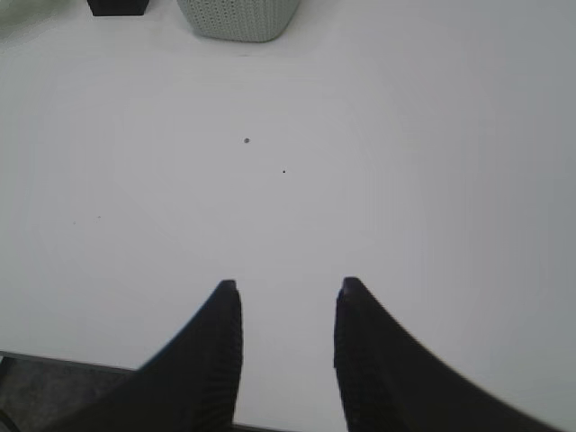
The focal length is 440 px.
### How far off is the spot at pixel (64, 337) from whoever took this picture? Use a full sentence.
The depth of the spot at pixel (64, 337) is 0.340 m.

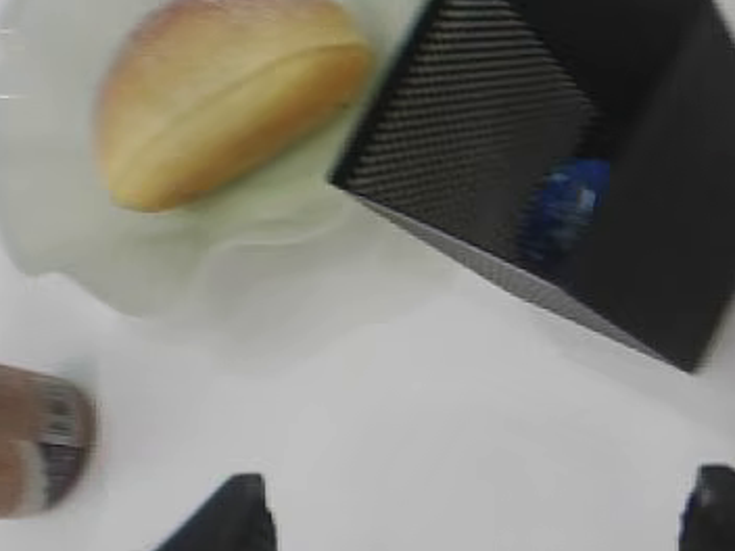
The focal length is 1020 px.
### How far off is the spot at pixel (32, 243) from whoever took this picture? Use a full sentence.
The depth of the spot at pixel (32, 243) is 0.403 m.

